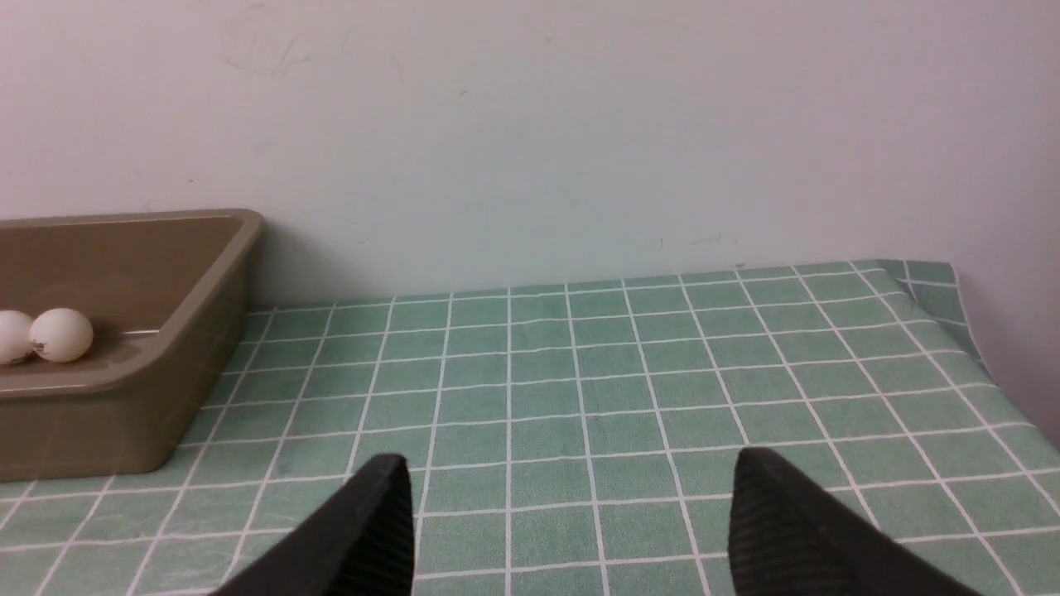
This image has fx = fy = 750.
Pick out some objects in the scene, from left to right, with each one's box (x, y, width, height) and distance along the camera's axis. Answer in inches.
white egg: [0, 310, 33, 55], 21.9 in
brown tray: [0, 209, 263, 272], 23.4 in
white egg: [29, 308, 64, 55], 21.6 in

